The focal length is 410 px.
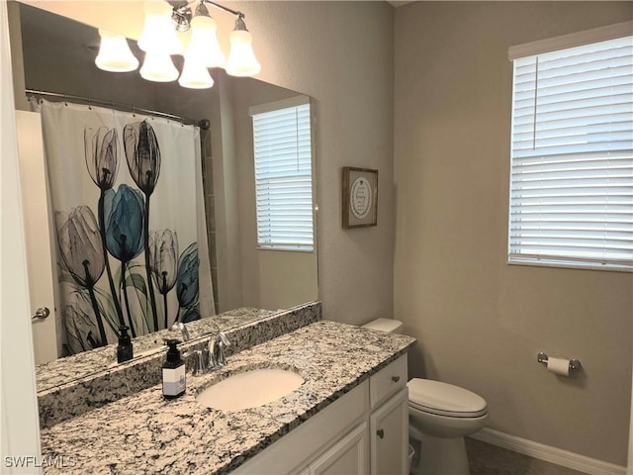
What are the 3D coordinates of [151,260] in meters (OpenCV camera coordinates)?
(-0.57, 0.08, 1.43)

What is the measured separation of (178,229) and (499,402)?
2235 mm

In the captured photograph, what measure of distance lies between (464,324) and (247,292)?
1.56m

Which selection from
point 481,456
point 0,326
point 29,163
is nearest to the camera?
point 0,326

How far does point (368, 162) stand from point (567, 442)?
6.58 feet

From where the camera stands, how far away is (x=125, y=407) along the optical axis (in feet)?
3.97

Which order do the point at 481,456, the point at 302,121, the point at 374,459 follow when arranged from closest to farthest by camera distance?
the point at 374,459 → the point at 302,121 → the point at 481,456

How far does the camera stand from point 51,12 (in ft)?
3.80

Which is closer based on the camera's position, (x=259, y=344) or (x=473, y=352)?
(x=259, y=344)

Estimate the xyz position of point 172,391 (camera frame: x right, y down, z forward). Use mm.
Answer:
(-439, 470, 1257)

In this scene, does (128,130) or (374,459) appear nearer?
(128,130)

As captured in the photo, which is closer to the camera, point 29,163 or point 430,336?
point 29,163

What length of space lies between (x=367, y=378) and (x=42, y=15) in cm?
152

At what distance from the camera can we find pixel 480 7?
2469 millimetres

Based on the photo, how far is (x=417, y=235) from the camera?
280cm

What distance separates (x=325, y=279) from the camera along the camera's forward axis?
2238mm

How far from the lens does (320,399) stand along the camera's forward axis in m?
1.26

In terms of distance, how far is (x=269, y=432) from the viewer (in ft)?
3.51

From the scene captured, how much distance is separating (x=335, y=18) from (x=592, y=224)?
1782 mm

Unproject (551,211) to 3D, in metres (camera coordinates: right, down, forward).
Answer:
(1.33, -0.15, 2.33)

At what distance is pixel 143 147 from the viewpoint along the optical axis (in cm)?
140

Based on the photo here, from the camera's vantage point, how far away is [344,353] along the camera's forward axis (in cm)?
165

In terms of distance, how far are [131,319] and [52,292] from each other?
28 cm
